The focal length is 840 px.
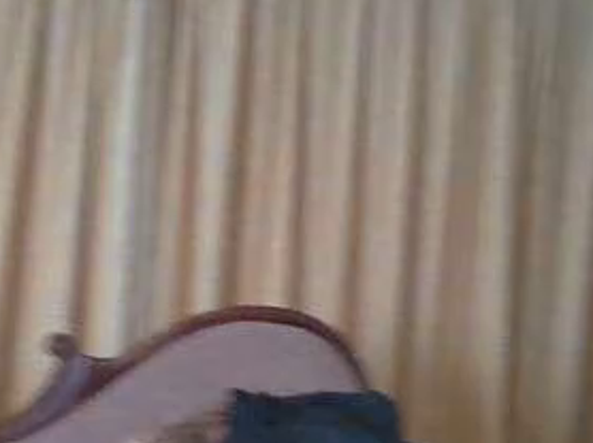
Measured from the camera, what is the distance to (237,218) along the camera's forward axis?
106.54 inches

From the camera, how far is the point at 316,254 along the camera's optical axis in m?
2.747

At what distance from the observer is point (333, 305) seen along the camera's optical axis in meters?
2.731

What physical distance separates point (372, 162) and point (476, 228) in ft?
1.353

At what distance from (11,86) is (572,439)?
2164 mm

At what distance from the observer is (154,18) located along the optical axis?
106.41 inches

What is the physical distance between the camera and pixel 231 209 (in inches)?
106.11

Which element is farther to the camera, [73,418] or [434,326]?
[434,326]

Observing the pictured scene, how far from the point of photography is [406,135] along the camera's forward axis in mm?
2857

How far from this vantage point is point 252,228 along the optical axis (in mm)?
2722

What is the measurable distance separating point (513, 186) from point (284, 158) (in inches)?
29.89

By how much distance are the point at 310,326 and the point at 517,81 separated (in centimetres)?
129.4

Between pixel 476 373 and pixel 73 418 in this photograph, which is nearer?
pixel 73 418

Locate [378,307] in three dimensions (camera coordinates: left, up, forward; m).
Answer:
(-0.263, -0.285, 2.762)

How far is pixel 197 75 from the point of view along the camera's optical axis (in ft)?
8.940

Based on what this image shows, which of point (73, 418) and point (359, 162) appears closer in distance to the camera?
point (73, 418)

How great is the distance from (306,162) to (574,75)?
3.166 feet

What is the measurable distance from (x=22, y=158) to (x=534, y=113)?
1.683 m

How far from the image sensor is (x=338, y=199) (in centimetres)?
278.4

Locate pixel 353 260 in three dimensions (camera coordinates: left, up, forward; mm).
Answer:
(-179, -133, 2767)

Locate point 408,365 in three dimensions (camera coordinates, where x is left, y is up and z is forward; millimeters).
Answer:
(-363, -474, 2758)
